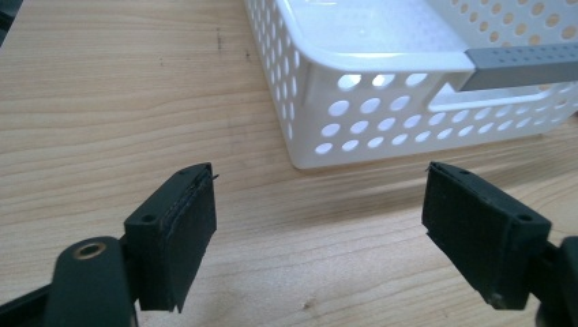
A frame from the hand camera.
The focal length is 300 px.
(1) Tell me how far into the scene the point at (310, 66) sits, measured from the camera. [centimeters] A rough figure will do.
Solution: Approx. 10 centimeters.
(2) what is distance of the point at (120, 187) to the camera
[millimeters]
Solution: Approx. 155 millimeters.
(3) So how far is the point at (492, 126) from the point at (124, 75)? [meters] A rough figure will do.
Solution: Approx. 0.24 meters.
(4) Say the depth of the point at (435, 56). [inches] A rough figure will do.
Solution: Approx. 4 inches.
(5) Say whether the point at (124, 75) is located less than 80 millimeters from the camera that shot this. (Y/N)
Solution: N.
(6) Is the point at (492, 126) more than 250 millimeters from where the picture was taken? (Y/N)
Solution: N.
